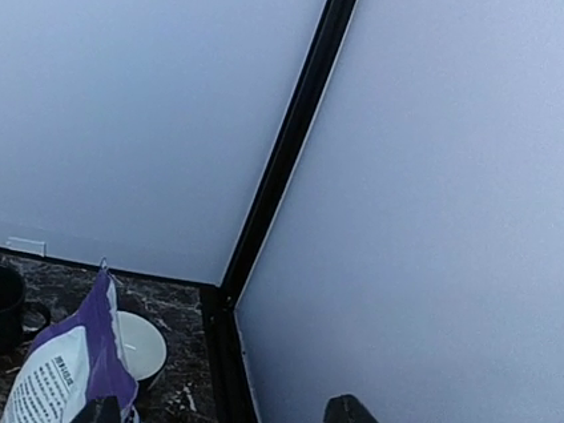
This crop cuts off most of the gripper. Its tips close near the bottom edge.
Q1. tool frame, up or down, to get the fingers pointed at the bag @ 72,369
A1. down

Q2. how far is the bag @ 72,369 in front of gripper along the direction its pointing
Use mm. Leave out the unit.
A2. 116

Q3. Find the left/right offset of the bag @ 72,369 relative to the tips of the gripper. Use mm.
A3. left 90

